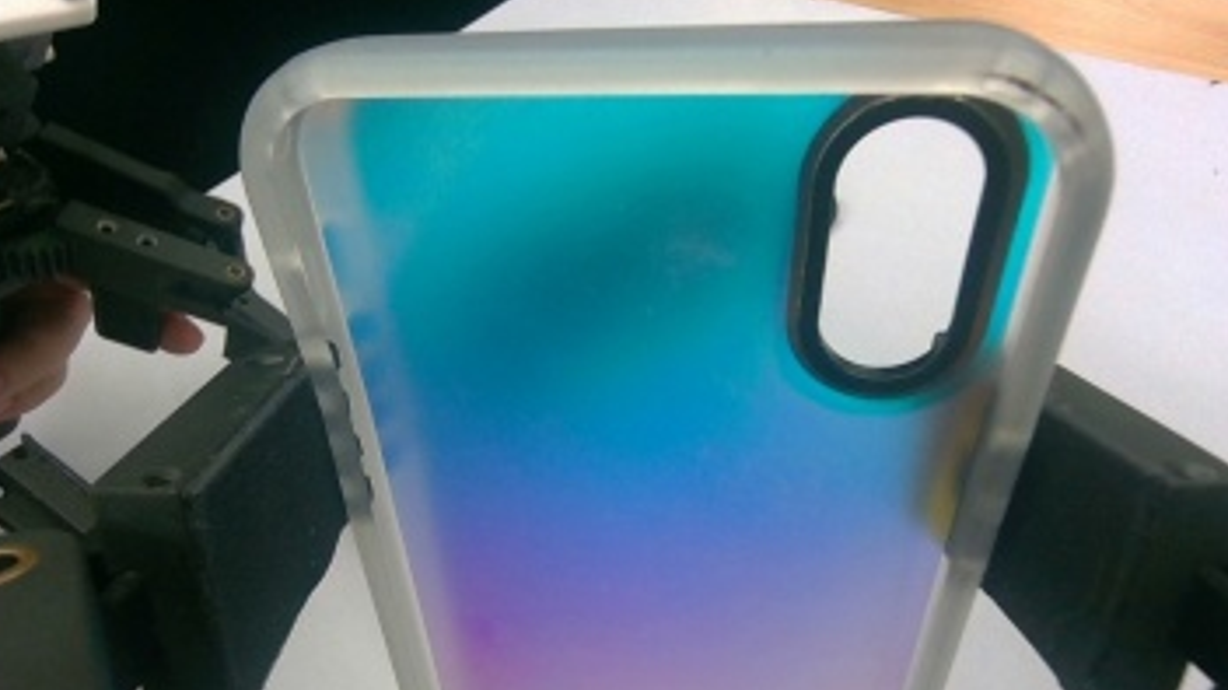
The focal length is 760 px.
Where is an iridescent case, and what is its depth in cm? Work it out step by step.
Location: (676, 502)
Opposite edges: (329, 430), (1036, 415)
Apparent size = sqrt((1036 - 329)^2 + (430 - 415)^2) = 707 px
Physical size ≈ 7.7 cm
Depth = focal length * physical size / apparent size = 760 * 7.7 / 707 = 8.3 cm
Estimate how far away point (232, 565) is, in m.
0.073
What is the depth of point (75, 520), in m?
0.162
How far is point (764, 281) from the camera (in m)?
0.074
